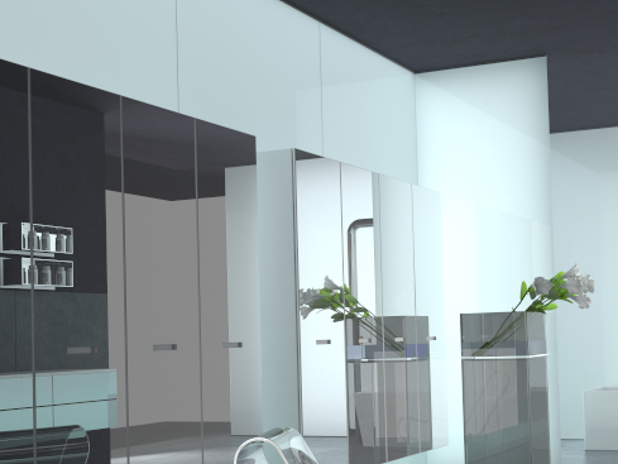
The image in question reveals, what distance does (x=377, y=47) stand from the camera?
9.65m

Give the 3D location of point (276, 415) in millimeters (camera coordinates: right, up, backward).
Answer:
(-216, -1208, -7343)

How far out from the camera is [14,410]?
4.89 metres

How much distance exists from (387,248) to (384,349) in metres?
0.79

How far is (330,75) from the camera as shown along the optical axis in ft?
29.3

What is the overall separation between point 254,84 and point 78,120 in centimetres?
254

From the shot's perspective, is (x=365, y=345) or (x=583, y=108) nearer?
(x=365, y=345)

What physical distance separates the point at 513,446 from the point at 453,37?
3426mm

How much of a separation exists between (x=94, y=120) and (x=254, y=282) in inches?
67.0

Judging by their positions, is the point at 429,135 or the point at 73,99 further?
the point at 429,135

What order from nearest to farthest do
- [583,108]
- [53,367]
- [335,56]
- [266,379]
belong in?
[53,367]
[266,379]
[335,56]
[583,108]

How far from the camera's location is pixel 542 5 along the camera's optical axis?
853 centimetres

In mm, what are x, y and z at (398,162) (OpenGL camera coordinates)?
(808, 622, -10090)

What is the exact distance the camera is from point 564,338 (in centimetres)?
1358

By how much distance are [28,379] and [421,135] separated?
6.17 m

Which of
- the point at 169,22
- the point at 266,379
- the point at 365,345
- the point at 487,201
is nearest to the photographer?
the point at 169,22

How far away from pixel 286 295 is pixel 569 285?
2761mm

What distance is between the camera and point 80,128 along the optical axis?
5.44 meters

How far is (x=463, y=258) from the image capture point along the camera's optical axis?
1022cm

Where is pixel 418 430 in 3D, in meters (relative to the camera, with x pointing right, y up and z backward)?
(0.90, -1.62, -9.05)

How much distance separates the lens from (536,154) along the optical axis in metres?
9.98

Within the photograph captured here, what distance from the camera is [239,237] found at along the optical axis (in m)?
6.71

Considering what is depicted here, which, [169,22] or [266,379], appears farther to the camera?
[266,379]
